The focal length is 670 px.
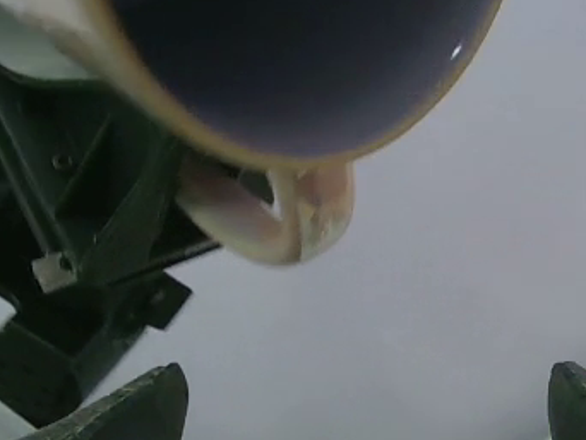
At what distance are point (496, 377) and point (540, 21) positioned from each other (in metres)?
0.402

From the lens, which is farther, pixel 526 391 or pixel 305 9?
pixel 526 391

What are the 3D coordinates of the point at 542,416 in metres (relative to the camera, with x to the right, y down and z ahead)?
(0.306, 0.242, 0.776)

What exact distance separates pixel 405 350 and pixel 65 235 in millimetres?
596

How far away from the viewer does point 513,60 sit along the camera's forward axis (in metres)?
0.697

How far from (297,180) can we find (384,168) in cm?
58.6

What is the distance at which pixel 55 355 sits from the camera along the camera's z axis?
0.329 meters

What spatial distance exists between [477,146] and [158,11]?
568mm

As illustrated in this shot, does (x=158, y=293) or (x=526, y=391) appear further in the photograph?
(x=526, y=391)

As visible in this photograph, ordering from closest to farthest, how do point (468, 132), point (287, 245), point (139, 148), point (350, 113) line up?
1. point (350, 113)
2. point (287, 245)
3. point (139, 148)
4. point (468, 132)

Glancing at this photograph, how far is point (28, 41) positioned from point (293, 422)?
0.632 metres

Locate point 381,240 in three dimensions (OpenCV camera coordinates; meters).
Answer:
(0.098, 0.023, 0.736)

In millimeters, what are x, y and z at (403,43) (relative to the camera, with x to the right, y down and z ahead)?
(24, -37, 145)

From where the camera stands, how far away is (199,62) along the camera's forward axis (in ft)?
0.570

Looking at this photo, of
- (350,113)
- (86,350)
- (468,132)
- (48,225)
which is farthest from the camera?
(468,132)

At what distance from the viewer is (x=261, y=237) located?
0.541 feet

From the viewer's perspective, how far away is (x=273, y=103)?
0.144 meters

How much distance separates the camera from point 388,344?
0.760m

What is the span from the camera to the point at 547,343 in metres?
0.758

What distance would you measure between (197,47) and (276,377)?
63.1cm

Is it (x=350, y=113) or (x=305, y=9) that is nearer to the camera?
(x=350, y=113)

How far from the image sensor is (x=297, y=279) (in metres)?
0.747

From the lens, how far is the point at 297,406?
30.61 inches
